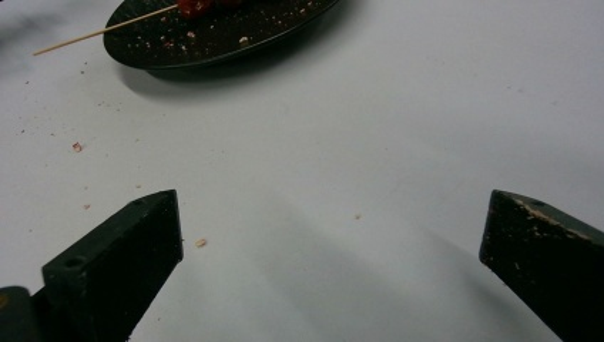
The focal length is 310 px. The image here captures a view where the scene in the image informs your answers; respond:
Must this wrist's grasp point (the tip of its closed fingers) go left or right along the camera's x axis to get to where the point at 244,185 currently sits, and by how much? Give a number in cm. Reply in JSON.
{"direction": "left", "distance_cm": 3.6}

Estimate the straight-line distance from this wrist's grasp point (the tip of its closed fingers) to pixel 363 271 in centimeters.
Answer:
3.4

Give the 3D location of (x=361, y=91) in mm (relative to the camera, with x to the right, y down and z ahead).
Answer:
(33, -44, 173)

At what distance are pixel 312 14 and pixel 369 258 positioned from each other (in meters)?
0.148

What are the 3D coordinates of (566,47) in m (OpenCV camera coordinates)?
(0.138, -0.064, 0.160)

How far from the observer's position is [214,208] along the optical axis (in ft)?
0.476

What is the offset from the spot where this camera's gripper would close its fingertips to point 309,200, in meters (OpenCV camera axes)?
(-0.005, 0.006, 0.025)

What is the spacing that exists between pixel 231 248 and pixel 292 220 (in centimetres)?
2.8

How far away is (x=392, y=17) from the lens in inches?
8.29

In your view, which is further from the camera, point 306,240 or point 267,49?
point 267,49

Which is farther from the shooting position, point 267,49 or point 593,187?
point 267,49

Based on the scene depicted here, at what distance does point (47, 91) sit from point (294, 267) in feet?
0.869

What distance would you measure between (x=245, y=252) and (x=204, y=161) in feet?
0.200

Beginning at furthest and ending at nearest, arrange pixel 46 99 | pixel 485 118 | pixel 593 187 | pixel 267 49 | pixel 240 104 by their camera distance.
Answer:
1. pixel 46 99
2. pixel 267 49
3. pixel 240 104
4. pixel 485 118
5. pixel 593 187

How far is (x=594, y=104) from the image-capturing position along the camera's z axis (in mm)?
136

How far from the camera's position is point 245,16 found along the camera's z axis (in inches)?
9.26

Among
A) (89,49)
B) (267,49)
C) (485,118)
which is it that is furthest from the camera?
(89,49)

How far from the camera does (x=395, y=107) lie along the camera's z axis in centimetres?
16.0

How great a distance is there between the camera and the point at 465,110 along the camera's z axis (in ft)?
0.490

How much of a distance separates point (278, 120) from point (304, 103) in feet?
0.060

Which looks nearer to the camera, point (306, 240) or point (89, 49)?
point (306, 240)

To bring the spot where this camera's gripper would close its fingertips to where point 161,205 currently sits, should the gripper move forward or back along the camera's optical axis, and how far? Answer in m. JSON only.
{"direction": "back", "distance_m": 0.035}

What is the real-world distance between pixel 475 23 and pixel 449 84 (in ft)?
0.195

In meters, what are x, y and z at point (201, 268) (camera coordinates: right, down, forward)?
(-0.041, 0.041, 0.128)

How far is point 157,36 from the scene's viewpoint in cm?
24.0

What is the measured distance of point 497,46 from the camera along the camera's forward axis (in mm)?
172

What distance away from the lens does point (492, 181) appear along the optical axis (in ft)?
0.407
